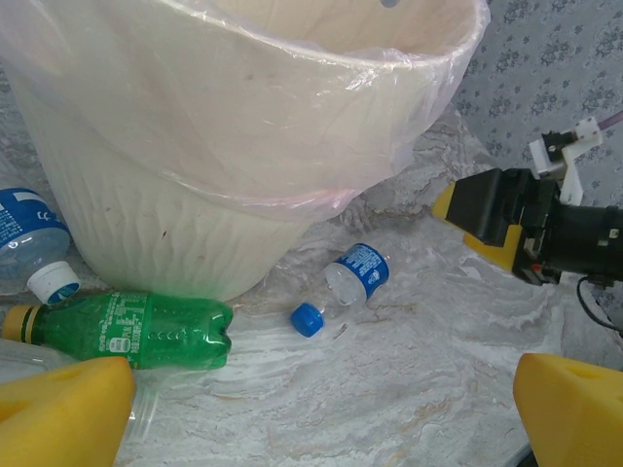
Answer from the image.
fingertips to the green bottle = 233 mm.
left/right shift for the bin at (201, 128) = Left: 45 mm.
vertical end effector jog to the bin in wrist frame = Up: 45 mm.
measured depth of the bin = 144 mm.
